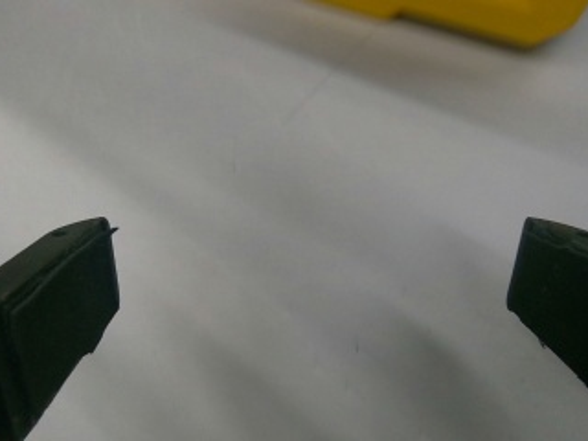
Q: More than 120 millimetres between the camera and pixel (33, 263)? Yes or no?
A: no
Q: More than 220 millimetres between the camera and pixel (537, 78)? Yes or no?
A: no
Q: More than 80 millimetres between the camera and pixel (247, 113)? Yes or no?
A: yes
